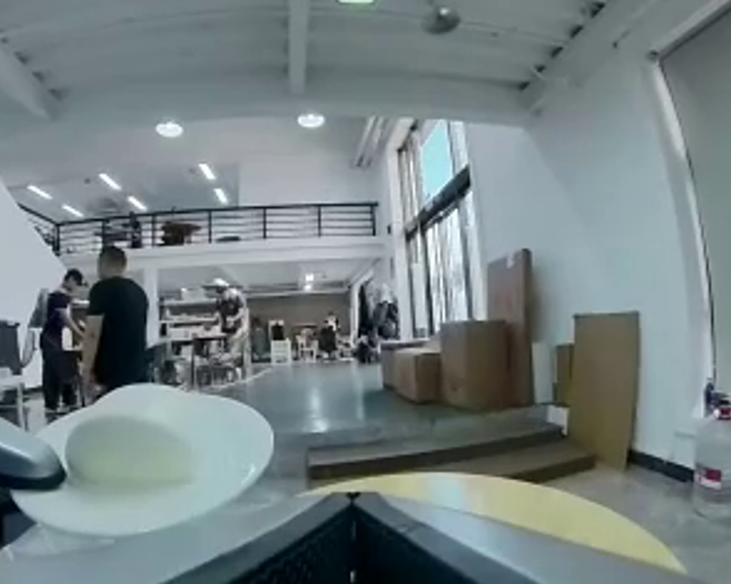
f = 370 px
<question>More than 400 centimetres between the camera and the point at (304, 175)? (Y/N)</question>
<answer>Y</answer>
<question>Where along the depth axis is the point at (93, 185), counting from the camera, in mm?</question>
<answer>5088 millimetres</answer>
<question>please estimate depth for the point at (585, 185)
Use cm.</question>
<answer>240.8 centimetres</answer>
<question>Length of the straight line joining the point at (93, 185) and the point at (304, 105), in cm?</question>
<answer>464.0 centimetres</answer>
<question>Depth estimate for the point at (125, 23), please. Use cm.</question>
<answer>173.6 centimetres</answer>
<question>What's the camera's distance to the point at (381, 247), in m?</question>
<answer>5.661 metres</answer>
